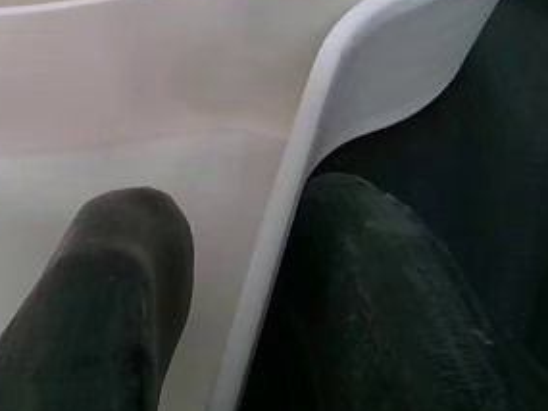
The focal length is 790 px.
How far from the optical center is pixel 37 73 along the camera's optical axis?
11.2 cm

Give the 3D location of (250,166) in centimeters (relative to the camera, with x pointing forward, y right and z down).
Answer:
(12.0, -0.4, -0.6)

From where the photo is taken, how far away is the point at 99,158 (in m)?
0.130

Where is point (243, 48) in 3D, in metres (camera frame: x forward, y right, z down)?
(0.103, -0.004, -0.021)

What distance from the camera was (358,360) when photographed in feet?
0.226

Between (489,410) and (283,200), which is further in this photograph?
(283,200)

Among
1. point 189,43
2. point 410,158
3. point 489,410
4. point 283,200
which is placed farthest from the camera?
point 410,158

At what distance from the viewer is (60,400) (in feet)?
0.195

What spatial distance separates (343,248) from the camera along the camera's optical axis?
7.7 centimetres

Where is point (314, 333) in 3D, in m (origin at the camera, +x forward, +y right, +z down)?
(0.078, 0.004, 0.012)

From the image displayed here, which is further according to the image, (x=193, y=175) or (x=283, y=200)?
(x=193, y=175)

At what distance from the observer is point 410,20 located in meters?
0.094

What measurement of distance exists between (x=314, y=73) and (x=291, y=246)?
1.9 centimetres

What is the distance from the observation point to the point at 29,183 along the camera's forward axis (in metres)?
0.129

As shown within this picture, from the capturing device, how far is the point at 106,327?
6.4 cm

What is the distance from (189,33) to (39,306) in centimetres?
4.7

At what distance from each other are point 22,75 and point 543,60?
0.086 metres

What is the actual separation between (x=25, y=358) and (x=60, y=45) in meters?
0.056

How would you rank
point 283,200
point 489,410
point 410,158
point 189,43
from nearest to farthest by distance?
1. point 489,410
2. point 283,200
3. point 189,43
4. point 410,158

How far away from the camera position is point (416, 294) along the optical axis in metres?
0.070

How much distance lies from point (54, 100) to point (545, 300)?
77 millimetres
